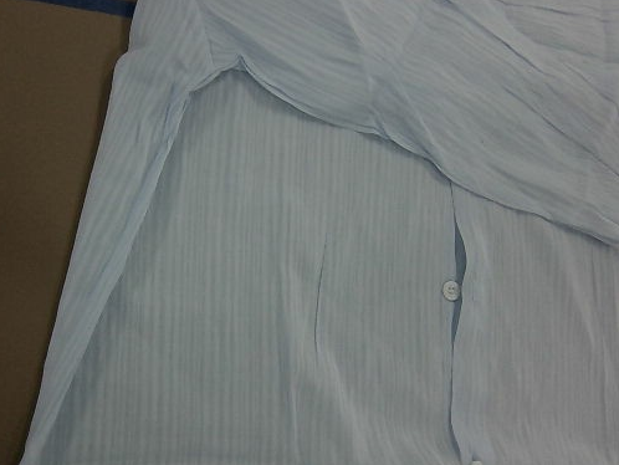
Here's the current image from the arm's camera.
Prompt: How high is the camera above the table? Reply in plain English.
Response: It's 316 mm up.

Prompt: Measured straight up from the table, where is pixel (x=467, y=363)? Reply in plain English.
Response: Its height is 0 mm.

